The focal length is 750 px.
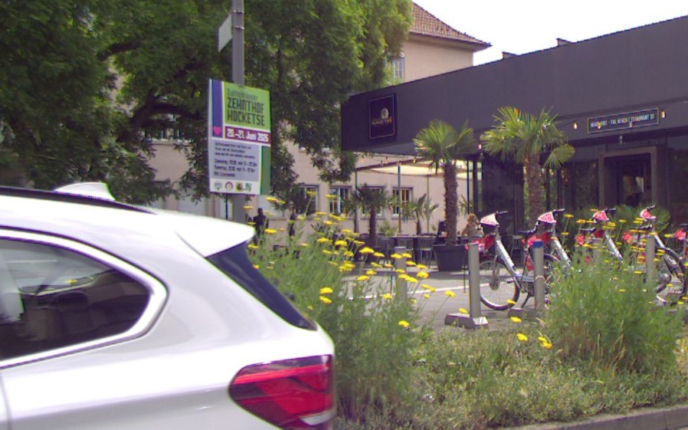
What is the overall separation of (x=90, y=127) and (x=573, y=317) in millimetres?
13397

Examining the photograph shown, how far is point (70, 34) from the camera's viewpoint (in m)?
13.3

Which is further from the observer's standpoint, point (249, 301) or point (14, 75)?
point (14, 75)

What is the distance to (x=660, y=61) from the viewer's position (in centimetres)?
1307

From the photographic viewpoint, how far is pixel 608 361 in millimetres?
6075

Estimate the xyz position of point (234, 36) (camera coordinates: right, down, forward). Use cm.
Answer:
(-86, -138, 622)

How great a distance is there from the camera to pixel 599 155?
1841cm

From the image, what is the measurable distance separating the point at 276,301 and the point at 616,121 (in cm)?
1691

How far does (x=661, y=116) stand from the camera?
55.1 feet

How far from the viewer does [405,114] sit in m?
18.4

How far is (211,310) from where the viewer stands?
110 inches

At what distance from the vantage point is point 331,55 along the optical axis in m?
15.4

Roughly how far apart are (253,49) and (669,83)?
789 centimetres

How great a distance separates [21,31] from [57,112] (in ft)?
19.1

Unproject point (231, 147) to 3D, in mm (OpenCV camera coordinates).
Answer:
(-878, -515, 6122)

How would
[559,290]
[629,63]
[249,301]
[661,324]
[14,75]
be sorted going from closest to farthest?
[249,301] < [661,324] < [559,290] < [14,75] < [629,63]

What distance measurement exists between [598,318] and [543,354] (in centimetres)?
56

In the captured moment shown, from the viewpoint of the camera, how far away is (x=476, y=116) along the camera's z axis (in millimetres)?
16573

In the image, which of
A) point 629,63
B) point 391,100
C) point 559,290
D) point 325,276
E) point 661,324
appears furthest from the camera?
point 391,100

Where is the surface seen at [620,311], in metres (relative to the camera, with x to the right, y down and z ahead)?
(2.28, 0.76, 6.01)

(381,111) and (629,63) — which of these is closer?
(629,63)

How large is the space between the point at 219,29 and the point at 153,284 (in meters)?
4.69

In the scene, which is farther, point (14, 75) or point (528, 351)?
point (14, 75)
